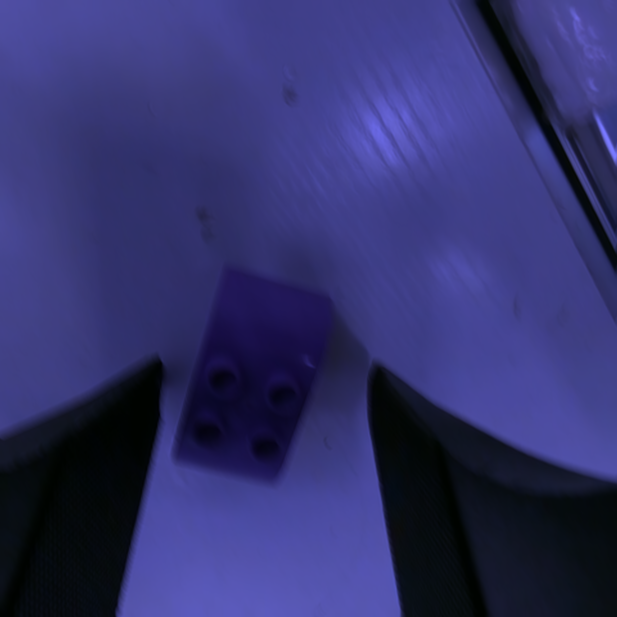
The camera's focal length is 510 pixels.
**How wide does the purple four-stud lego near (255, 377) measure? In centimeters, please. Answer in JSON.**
{"answer_cm": 3.1}

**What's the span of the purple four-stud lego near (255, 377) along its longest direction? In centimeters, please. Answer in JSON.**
{"answer_cm": 5.6}

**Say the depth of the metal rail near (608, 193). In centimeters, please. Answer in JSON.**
{"answer_cm": 13.8}

